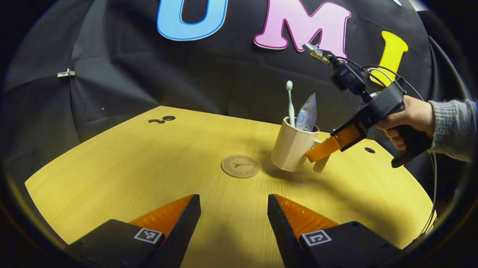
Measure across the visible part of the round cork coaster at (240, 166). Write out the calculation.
Physical span ≈ 8.9 cm
Edges: (221, 164), (258, 169)
Apparent span = sqrt((258 - 221)^2 + (169 - 164)^2) = 37 px
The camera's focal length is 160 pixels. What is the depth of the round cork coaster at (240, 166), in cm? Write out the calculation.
Depth = focal length * physical span / apparent span = 160 * 8.9 / 37 = 38.5 cm
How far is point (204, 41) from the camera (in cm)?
50.0
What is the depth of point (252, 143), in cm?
47.8
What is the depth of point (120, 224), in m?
0.066
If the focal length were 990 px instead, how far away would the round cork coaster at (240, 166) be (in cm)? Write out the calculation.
Depth = focal length * physical span / apparent span = 990 * 8.9 / 37 = 238.1 cm
